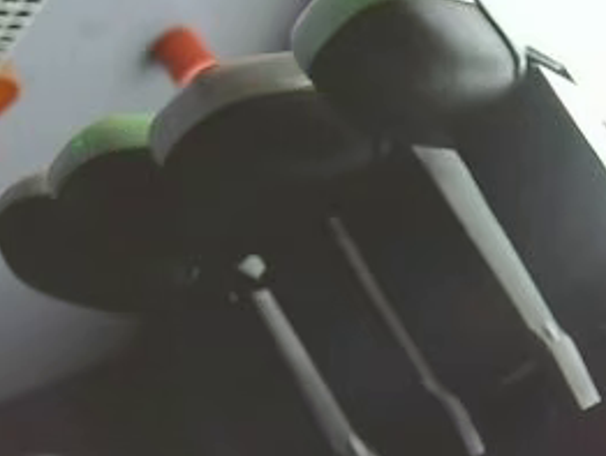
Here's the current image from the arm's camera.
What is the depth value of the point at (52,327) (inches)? About 29.6 inches.
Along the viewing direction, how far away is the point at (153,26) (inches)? About 19.4 inches.
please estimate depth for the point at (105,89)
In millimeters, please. About 511 millimeters.
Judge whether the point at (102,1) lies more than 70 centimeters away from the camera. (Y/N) N.
